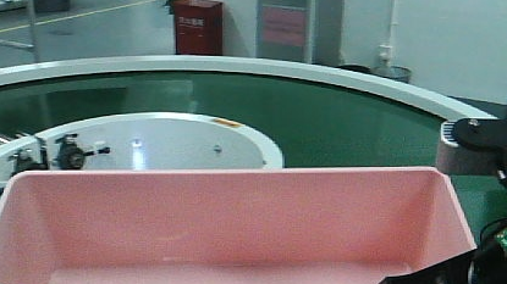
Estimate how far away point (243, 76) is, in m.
1.88
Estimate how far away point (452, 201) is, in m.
0.43
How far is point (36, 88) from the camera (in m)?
1.77
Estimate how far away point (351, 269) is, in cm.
50.6
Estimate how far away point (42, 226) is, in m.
0.46
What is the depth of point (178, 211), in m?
0.47
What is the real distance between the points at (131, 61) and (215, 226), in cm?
150.5
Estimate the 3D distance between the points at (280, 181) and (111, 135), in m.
1.01
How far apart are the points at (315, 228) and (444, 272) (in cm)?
17.2
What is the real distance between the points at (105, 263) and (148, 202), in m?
0.08
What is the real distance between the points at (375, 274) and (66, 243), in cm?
25.3
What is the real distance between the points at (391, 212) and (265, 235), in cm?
10.2
